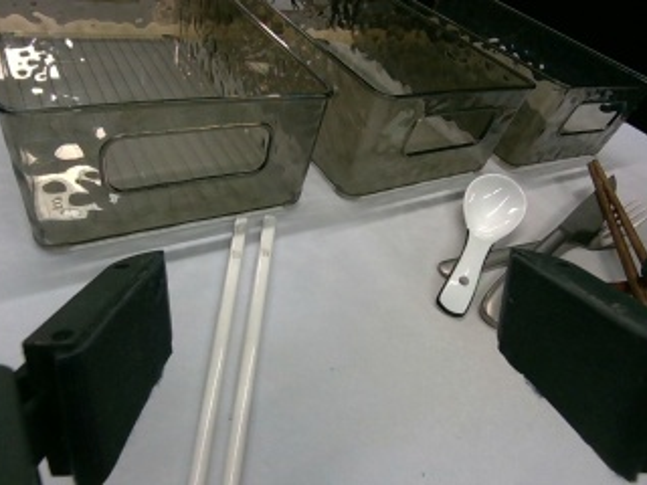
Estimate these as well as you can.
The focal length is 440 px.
the surface at (304,199) z distance from camera = 28.8 cm
depth of the surface at (79,382) = 6.0 cm
3D distance between the surface at (320,324) and the surface at (79,382) = 16.4 cm
distance camera to the surface at (63,443) = 6.3 cm
deeper object, the surface at (623,455) vs the surface at (474,253) = the surface at (474,253)
the surface at (104,330) distance from lens = 6.6 cm
the surface at (320,324) distance from viewpoint = 21.9 cm
